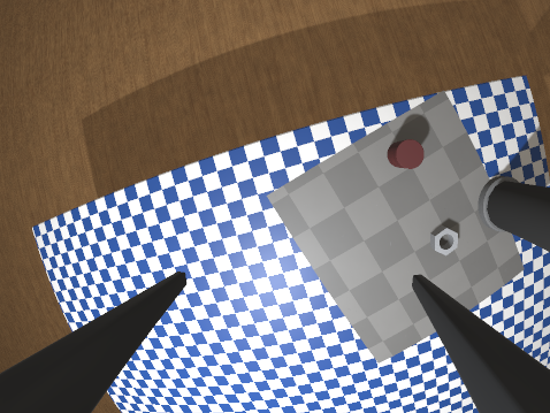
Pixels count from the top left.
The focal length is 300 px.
approach-axis distance from the gripper tips to the cylinder = 26.4 centimetres
lateral correction for the nut = right: 21.4 centimetres
pre-approach TCP alignment for the cylinder = right: 12.1 centimetres, up: 4.7 centimetres
the nut depth from viewpoint = 44.0 centimetres
end effector tip to point (162, 262) distance = 42.0 centimetres
Up/down (gripper camera) from the tool axis to point (303, 157) = up
